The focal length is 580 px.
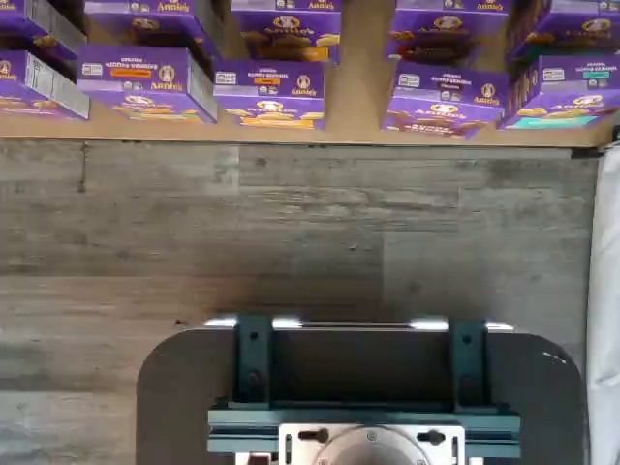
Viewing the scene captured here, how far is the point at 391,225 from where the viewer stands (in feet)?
3.22

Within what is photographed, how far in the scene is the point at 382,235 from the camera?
0.98m

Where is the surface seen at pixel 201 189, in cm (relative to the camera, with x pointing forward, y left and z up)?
(99.0, 19.7, 9.1)

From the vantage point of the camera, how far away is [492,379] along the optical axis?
0.64 metres

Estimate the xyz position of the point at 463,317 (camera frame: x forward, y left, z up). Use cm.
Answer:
(98.5, -24.5, -12.5)

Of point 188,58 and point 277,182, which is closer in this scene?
point 188,58

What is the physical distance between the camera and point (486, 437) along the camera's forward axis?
0.60 metres

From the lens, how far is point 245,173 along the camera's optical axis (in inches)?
38.89

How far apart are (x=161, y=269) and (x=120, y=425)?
0.28 metres

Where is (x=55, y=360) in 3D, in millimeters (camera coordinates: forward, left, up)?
(1002, 447, -201)

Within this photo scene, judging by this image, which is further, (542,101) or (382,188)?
(382,188)

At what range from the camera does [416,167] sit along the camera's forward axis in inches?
38.56

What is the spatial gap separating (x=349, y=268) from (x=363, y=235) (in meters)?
0.06

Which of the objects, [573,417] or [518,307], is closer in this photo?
[573,417]

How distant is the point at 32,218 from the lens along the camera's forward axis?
998 millimetres

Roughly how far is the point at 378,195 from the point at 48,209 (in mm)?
559

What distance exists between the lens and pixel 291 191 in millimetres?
987

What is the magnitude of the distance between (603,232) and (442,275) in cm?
26.6

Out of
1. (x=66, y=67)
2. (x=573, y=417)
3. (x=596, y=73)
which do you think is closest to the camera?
(x=573, y=417)

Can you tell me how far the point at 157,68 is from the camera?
0.72m

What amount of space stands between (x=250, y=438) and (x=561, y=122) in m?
0.62

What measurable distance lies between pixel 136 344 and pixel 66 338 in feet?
0.39

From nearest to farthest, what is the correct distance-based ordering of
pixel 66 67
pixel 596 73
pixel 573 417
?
pixel 573 417 < pixel 596 73 < pixel 66 67
